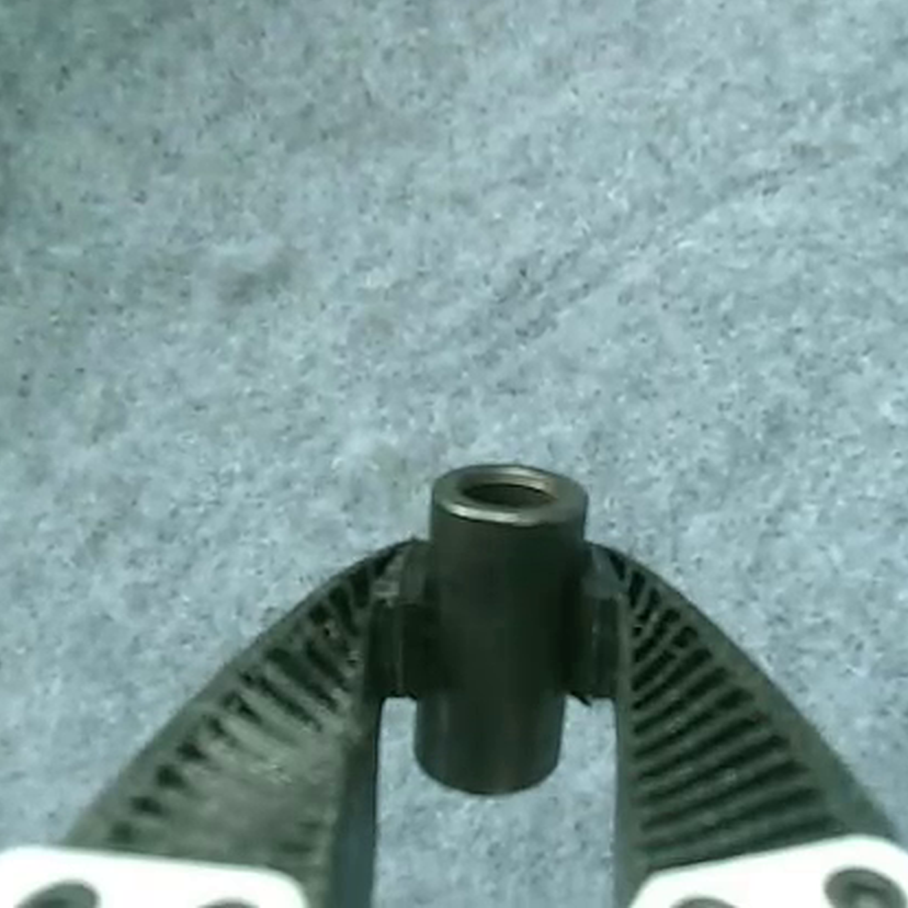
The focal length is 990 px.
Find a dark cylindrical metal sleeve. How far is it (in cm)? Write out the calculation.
Location: (507, 523)
Opposite edges: (435, 625), (568, 634)
Size in pixels = √((568 - 435)² + (634 - 625)²) = 133 px
Actual size ≈ 1.6 cm
Distance from the camera = focal length · actual size / size in pixels = 990 · 1.6 / 133 = 11.9 cm
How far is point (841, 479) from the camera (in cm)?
15.8
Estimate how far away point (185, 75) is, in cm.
20.6
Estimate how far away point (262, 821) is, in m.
0.080
